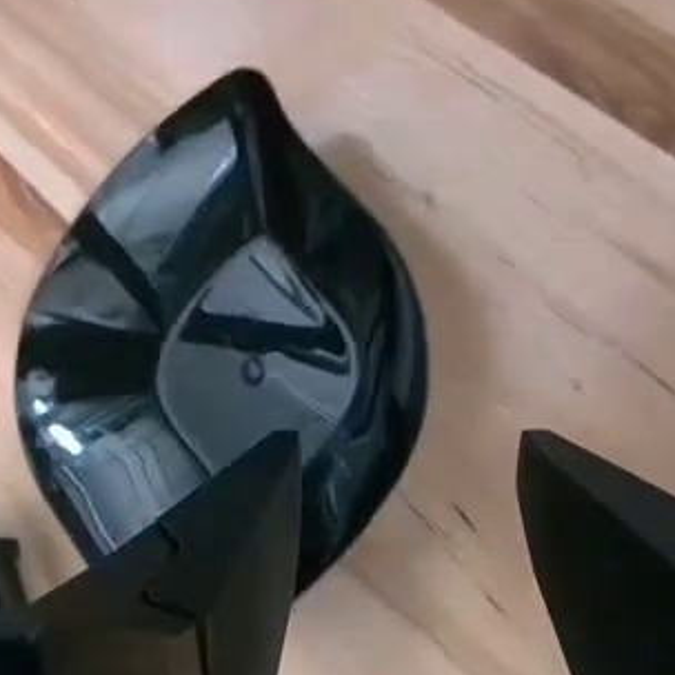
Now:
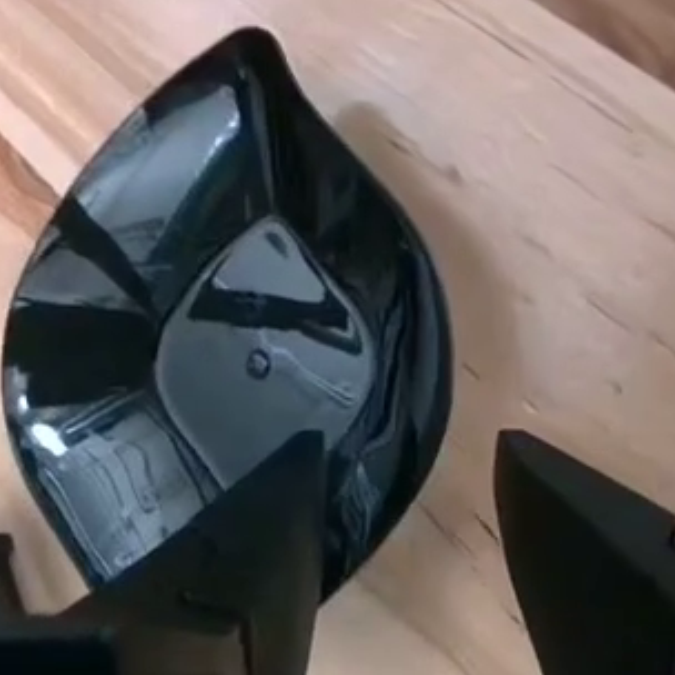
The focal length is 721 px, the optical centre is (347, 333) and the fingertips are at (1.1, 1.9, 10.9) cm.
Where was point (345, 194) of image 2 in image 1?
[330, 216]
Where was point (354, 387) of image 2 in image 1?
[339, 391]
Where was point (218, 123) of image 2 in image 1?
[219, 152]
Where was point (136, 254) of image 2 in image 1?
[147, 265]
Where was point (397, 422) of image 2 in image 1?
[379, 422]
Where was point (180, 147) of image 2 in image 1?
[186, 173]
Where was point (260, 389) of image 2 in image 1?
[255, 394]
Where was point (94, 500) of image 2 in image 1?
[113, 495]
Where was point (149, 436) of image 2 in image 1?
[160, 437]
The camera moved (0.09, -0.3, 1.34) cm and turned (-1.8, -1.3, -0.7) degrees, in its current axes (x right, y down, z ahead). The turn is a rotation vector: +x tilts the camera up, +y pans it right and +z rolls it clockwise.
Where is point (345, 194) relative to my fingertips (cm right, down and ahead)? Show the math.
Same point in image 1: (330, 216)
Lens distortion: small
Corrected for the turn = (330, 216) rotated by (1.8, 1.3, 0.7) degrees = (348, 193)
Shift in x = 348 − 345 = 3 px, too small to triangulate
Depth by eye ≈ 11.4 cm
Right of the camera = (x − centre x) × depth ÷ focal length = (345 − 347) × 11.4 ÷ 721 = 0.0 cm
Down from the camera = (y − centre y) × depth ÷ focal length = (194 − 333) × 11.4 ÷ 721 = -2.2 cm
Offset = (right, down, depth) − fingertips = (0.0, -2.2, 11.4) − (1.1, 1.9, 10.9) = (-1.1, -4.1, 0.5) cm
Between the fingers? no
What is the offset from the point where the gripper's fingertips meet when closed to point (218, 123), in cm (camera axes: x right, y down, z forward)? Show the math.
Same point in image 1: (219, 152)
Lens distortion: small
Corrected for the turn = (219, 152) rotated by (1.8, 1.3, 0.7) degrees = (237, 127)
Shift in x = 237 − 218 = 19 px
Pixels from centre = 237 − 347 = -110 px
Depth = (focal length × move right − pixels from centre × move ahead) ÷ shift = (721 × 0.09 − (-110) × 1.34) ÷ 19 = (64.89 − (-147.4)) ÷ 19 = 212.29 ÷ 19 = 11.2 cm
Right of the camera = (x − centre x) × depth ÷ focal length = (218 − 347) × 11.2 ÷ 721 = -2.0 cm
Down from the camera = (y − centre y) × depth ÷ focal length = (123 − 333) × 11.2 ÷ 721 = -3.3 cm
Offset = (right, down, depth) − fingertips = (-2.0, -3.3, 11.2) − (1.1, 1.9, 10.9) = (-3.1, -5.2, 0.3) cm
Between the fingers? no
